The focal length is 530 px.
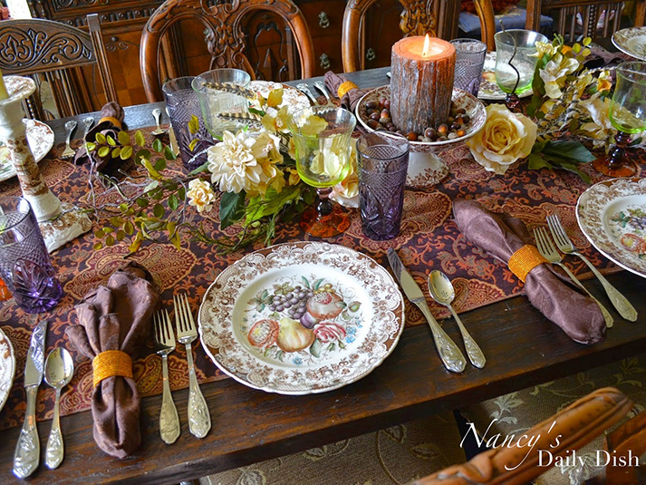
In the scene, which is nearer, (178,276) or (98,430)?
(98,430)

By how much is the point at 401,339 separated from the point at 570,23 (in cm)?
150

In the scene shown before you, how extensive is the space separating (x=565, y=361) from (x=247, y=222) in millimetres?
484

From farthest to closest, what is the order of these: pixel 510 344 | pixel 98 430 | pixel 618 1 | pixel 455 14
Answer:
pixel 455 14, pixel 618 1, pixel 510 344, pixel 98 430

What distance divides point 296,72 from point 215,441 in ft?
5.06

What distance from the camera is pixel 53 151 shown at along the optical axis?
1088 mm

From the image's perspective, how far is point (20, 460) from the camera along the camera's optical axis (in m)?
0.55

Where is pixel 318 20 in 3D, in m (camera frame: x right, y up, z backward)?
(-0.02, 0.98, -2.36)

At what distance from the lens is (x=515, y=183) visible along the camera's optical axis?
0.97m

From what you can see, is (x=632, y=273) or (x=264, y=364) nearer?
(x=264, y=364)

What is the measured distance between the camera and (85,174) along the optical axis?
3.35 feet

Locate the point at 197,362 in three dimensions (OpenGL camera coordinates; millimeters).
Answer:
(-156, -149, -664)

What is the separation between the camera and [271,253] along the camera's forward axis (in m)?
0.80

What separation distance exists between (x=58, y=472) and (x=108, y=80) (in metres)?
1.05

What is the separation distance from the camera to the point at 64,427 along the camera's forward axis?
1.94ft

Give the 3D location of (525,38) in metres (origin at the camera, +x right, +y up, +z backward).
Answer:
(0.44, 0.44, -1.16)

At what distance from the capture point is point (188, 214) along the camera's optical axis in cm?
92

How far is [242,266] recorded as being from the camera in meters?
0.78

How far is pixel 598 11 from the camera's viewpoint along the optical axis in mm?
1652

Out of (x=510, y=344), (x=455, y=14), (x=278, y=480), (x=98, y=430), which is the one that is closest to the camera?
(x=98, y=430)

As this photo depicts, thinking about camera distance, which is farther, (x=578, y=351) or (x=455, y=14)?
(x=455, y=14)

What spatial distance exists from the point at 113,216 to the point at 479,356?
638 millimetres

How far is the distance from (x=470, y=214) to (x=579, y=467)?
0.42 m
